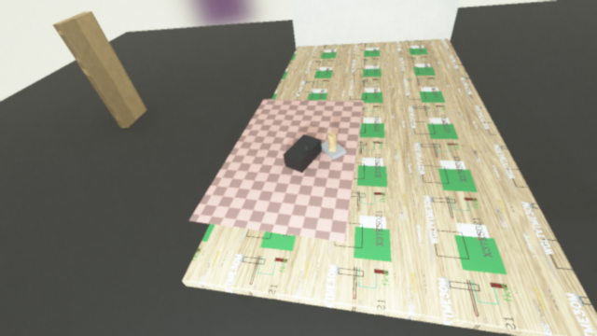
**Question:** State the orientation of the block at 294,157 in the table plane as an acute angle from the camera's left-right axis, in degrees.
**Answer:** 55°

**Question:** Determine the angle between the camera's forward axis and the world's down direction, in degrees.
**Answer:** 47°

